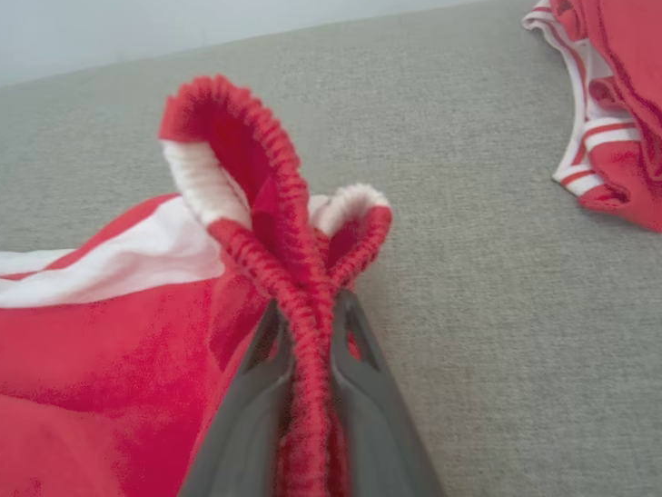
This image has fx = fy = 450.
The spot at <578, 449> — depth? 5.3 inches
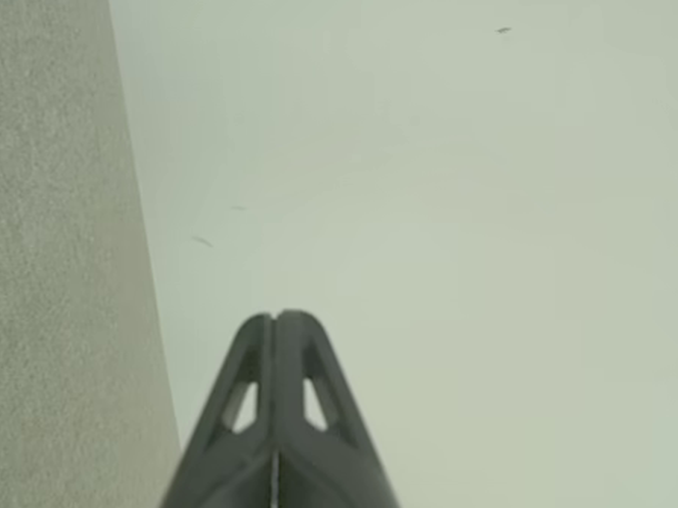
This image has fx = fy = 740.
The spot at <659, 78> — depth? 16.8 inches
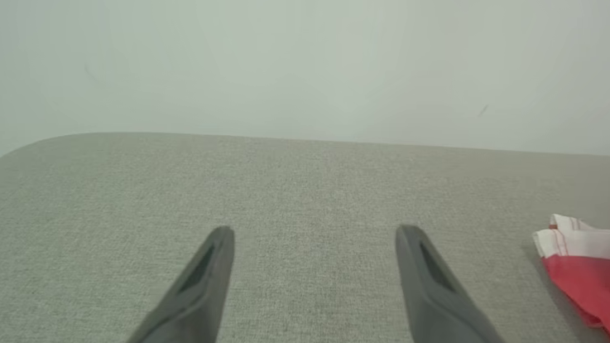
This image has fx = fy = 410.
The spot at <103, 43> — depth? 23.5 inches
